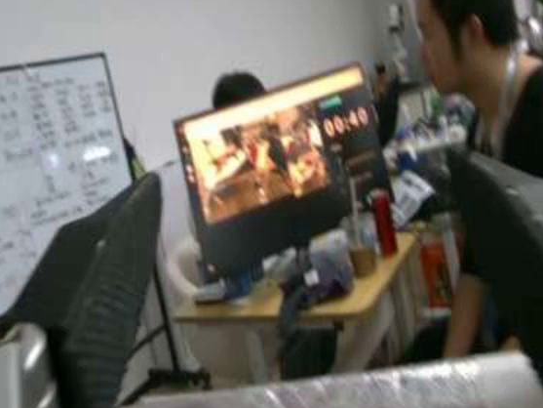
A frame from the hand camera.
Q1. How far is the spot at (474,56) from where the picture was taken (m)?
A1. 1.03 metres

Q2. Which one is more in the foreground, the spot at (349,232) or the spot at (28,143)?
A2. The spot at (349,232)

Q3. So how far is the spot at (156,47) from the spot at (474,56) (m)?
A3. 2.62 metres

Q4. Work out how far the spot at (349,232) is from the spot at (92,37). In m, please.
A4. 2.10 metres

